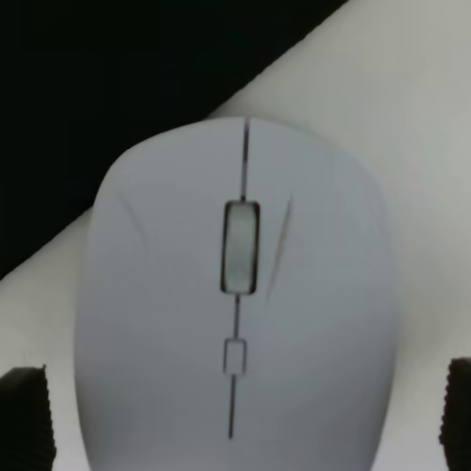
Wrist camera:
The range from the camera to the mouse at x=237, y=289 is 10.9 centimeters.
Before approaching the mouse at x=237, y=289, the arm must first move 0.3 centimeters to the left and 2.4 centimeters up.
